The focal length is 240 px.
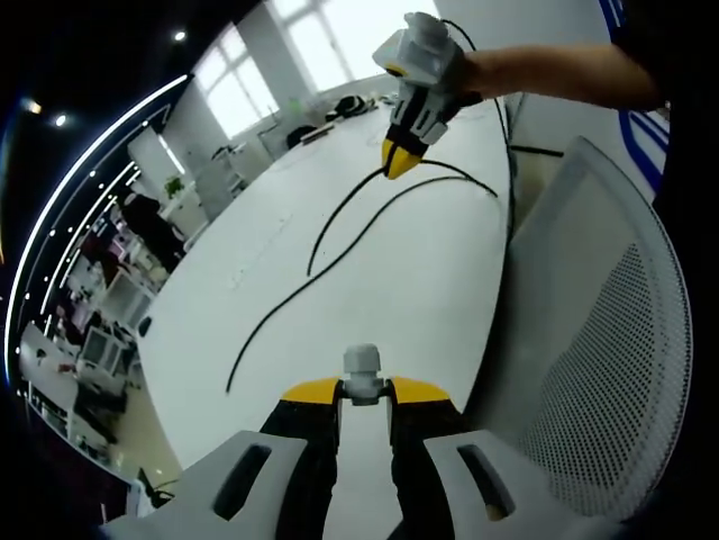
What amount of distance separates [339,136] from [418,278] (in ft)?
3.33

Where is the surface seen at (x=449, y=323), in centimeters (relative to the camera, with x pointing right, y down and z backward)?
(12.6, 7.4, -32.2)

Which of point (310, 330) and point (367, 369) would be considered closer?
point (367, 369)

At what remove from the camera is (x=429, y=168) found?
596 millimetres

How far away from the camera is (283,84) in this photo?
213.8cm

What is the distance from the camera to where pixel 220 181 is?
1152 mm

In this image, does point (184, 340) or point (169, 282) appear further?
point (169, 282)

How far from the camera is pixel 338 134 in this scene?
1.13 meters

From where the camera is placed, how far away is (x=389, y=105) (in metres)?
1.27

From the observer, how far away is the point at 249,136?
9.908 feet

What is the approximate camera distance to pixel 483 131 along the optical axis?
0.67m

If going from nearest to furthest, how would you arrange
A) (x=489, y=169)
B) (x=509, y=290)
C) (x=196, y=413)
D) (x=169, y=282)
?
1. (x=509, y=290)
2. (x=196, y=413)
3. (x=489, y=169)
4. (x=169, y=282)

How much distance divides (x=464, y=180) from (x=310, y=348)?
0.51 meters

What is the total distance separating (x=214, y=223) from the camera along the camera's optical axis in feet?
3.19

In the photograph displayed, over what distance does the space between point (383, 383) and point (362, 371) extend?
0.01 m

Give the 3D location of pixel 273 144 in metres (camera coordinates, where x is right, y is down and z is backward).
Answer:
(-0.646, -0.921, -1.460)

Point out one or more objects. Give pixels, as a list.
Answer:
- pale grey cable gland [362,369]

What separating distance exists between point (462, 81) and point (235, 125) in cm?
422.6
